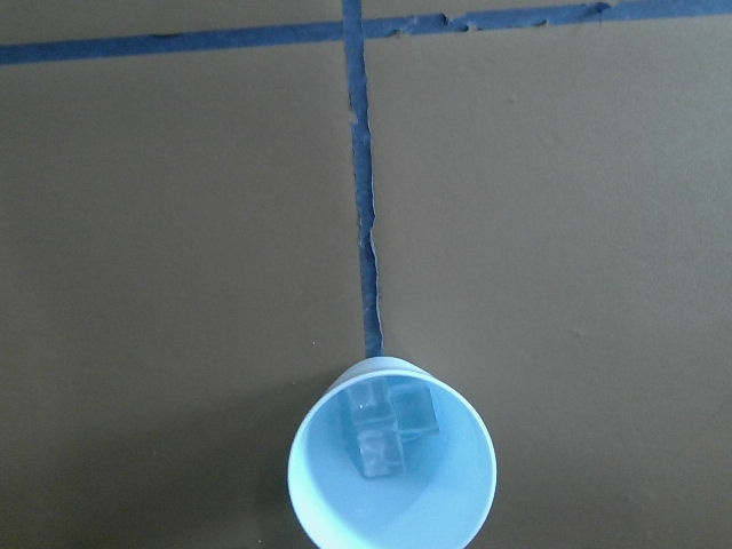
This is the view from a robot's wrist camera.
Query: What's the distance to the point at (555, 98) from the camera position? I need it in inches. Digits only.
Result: 10.7
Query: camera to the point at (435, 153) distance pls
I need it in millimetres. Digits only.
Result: 273
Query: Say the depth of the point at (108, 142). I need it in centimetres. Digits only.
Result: 27.1
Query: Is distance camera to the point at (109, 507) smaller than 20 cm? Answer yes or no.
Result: no
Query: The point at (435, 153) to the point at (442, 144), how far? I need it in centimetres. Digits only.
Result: 0.6
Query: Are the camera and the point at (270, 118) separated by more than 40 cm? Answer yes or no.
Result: no
